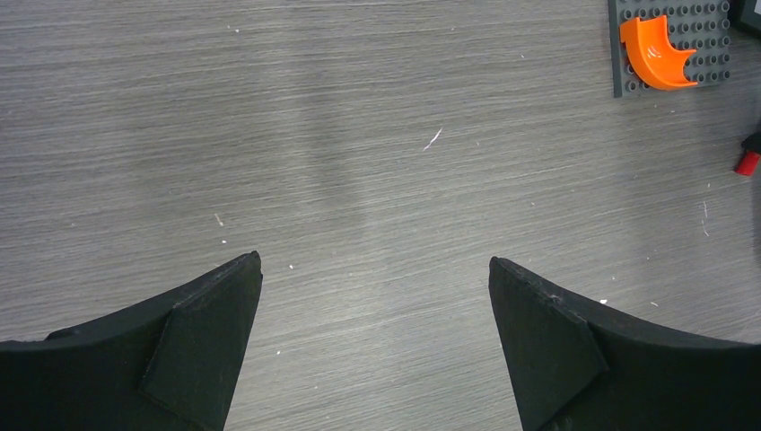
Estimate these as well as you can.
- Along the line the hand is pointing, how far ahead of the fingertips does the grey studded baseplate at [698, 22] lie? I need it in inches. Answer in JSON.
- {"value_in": 12.0}
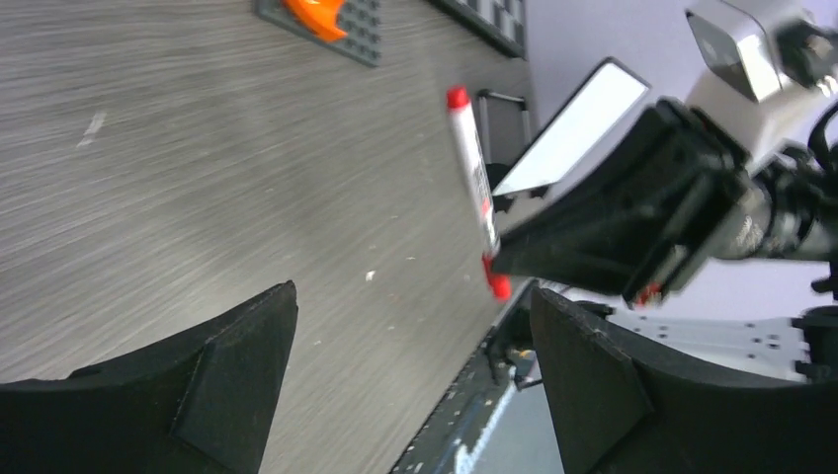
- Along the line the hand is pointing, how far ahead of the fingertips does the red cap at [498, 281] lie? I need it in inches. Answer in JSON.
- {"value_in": 2.6}
